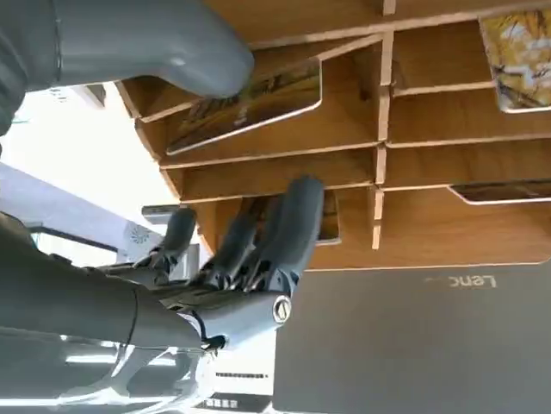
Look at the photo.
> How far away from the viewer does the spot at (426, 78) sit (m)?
About 0.146 metres
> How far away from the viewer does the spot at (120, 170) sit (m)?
About 0.418 metres
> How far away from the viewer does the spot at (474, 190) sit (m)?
About 0.173 metres
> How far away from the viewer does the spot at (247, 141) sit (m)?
About 0.173 metres
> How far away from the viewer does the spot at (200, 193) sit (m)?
About 0.193 metres
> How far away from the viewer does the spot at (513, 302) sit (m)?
About 0.350 metres
